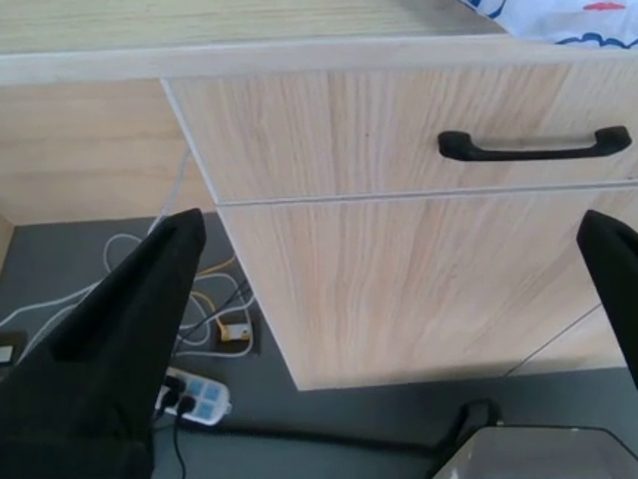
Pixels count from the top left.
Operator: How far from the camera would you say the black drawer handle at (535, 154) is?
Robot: 11.8 inches
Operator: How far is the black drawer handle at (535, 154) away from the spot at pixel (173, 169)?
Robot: 33.8 inches
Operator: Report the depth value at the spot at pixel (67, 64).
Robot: 9.4 inches
